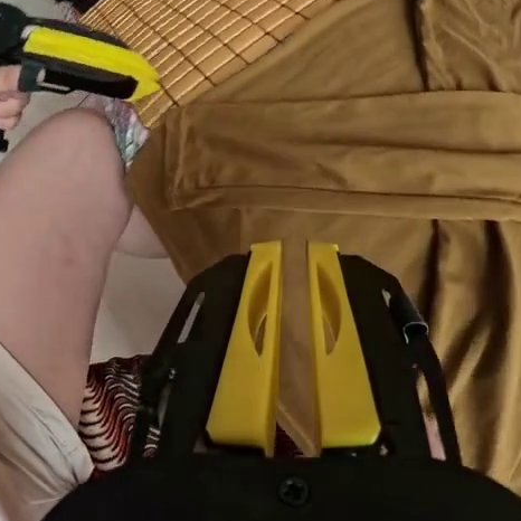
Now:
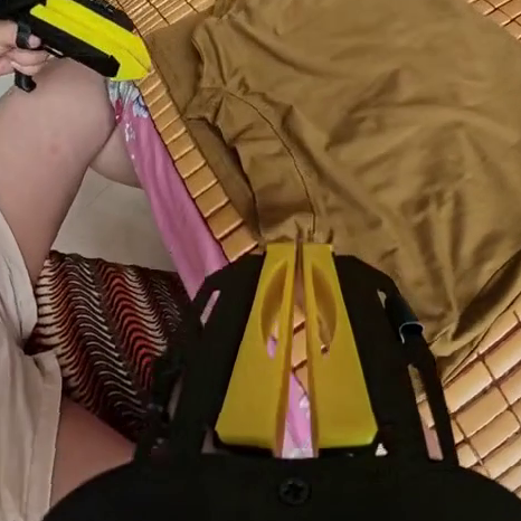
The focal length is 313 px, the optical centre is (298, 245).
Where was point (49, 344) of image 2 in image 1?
hidden
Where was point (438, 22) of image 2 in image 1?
out of view
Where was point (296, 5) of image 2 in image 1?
[391, 55]
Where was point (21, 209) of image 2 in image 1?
[46, 343]
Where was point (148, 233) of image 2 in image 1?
[166, 290]
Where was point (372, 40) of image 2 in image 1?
[500, 116]
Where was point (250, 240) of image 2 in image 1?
hidden
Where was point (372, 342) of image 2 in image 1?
on the gripper
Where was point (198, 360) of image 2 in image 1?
on the gripper
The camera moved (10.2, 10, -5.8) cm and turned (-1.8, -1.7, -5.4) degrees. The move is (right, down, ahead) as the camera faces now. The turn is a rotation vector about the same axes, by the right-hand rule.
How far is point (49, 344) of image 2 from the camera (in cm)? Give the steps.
In image 1: hidden, so can't triangulate
Depth ~ 28.1 cm
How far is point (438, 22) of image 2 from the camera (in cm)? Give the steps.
In image 1: out of view, so can't triangulate
Depth ~ 24.8 cm
